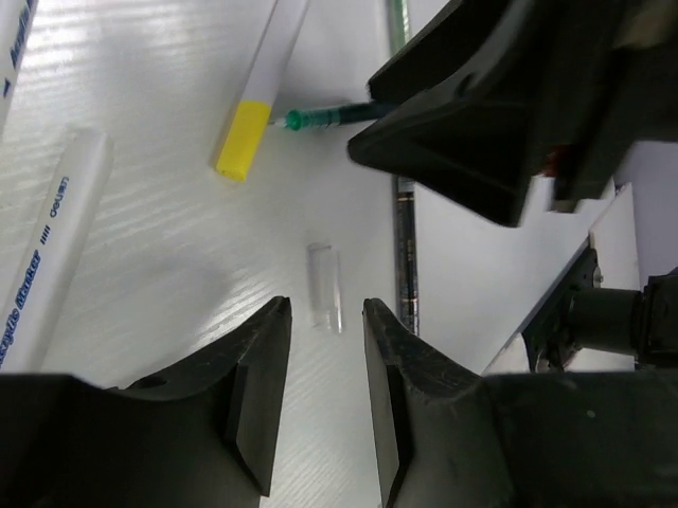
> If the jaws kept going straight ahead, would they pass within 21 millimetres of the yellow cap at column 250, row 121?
No.
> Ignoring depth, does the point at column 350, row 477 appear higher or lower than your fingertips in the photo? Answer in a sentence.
The point at column 350, row 477 is lower in the photo.
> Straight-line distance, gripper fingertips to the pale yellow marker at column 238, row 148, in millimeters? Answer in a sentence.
From the fingertips, the distance to the pale yellow marker at column 238, row 148 comes to 68 millimetres.
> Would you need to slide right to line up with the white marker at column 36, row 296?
No.
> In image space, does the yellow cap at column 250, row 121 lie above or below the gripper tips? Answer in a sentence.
The yellow cap at column 250, row 121 appears above the gripper tips in the picture.
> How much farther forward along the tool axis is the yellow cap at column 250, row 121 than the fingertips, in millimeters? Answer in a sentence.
Only counting the approach direction, the yellow cap at column 250, row 121 is forward of the fingertip plane by 60 millimetres.
